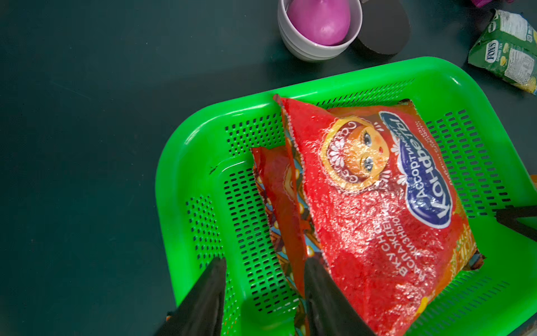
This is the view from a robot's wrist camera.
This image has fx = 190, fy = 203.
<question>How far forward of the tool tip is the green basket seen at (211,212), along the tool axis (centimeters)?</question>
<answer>10.2 cm</answer>
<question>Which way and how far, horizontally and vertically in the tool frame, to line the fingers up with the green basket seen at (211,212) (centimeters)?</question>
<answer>Left: 6.1 cm; down: 5.4 cm</answer>
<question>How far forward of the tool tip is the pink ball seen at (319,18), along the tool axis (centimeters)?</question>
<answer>22.0 cm</answer>
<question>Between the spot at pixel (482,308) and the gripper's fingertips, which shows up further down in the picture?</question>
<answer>The spot at pixel (482,308)</answer>
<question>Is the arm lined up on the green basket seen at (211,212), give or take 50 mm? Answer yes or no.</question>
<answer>No</answer>
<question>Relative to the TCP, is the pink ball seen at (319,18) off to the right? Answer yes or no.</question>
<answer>Yes</answer>
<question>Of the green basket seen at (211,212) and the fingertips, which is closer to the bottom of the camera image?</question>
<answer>The fingertips</answer>
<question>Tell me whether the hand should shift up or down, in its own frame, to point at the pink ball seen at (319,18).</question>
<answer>Up</answer>
